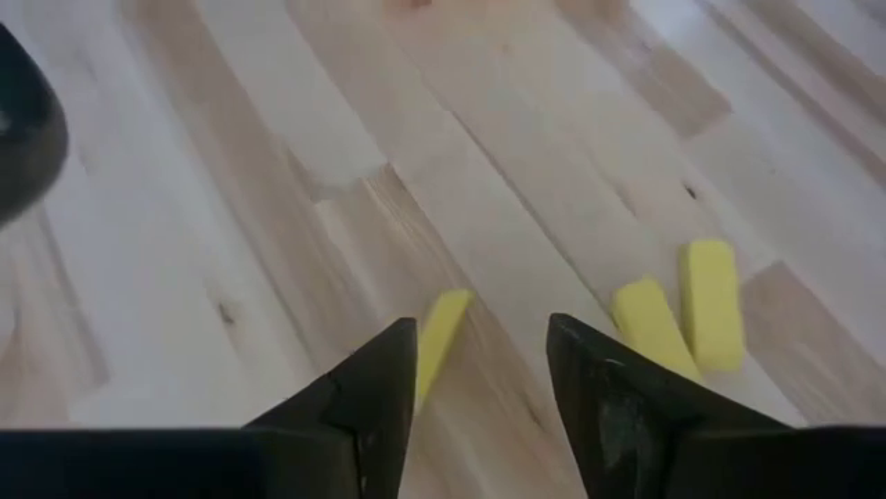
If you edit the photo so the yellow eraser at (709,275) and the pale yellow rectangular eraser-like block at (450,305) trade places, would the yellow eraser then be on the right or left of the pale yellow rectangular eraser-like block at (450,305)? left
If a gripper meant to grasp the leftmost of the yellow eraser or the pale yellow rectangular eraser-like block at (450,305) in the image slipped onto the other one, which did it end up grasping? the yellow eraser
